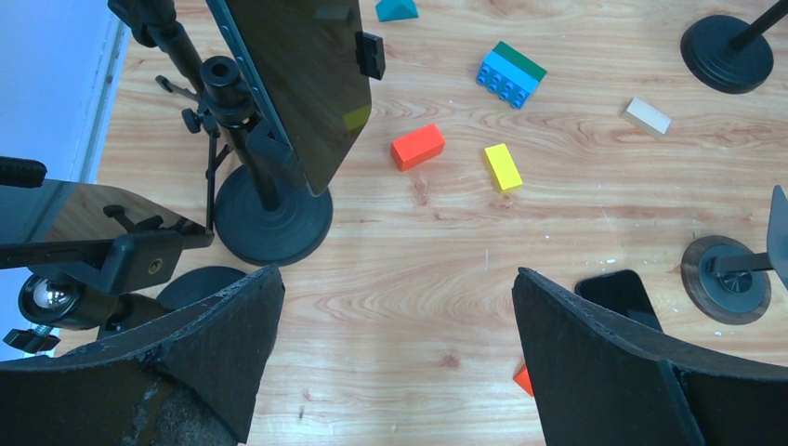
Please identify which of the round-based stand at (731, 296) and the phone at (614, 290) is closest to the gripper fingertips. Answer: phone
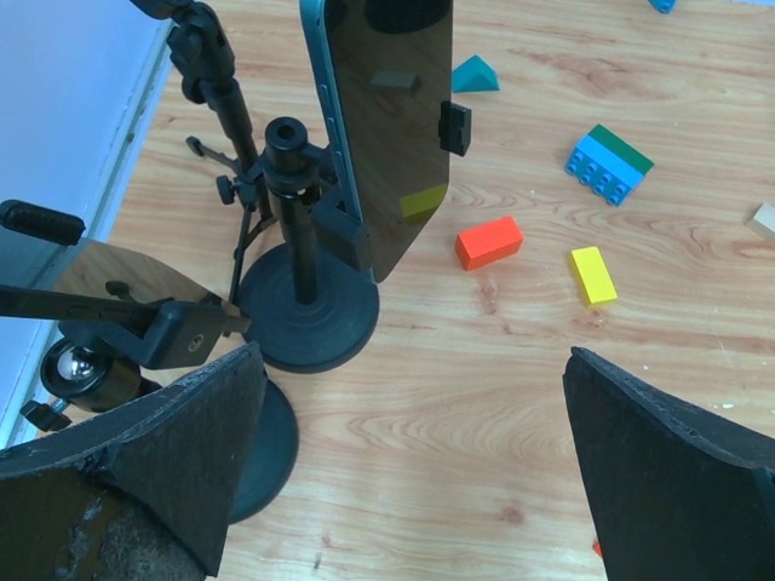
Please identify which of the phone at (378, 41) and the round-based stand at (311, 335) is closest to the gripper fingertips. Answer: phone
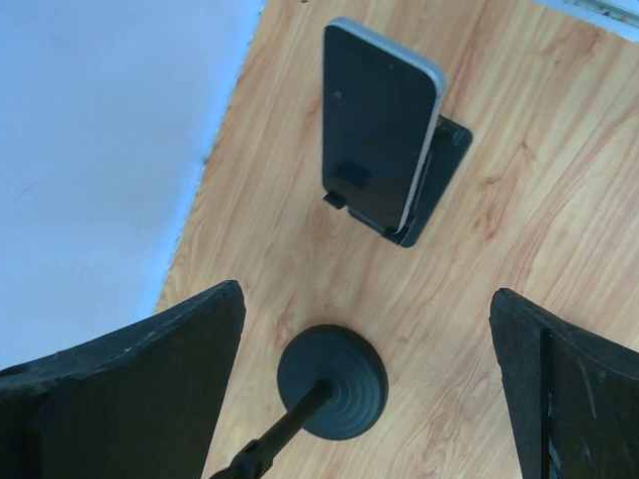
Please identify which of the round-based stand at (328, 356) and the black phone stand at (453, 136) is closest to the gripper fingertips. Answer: black phone stand
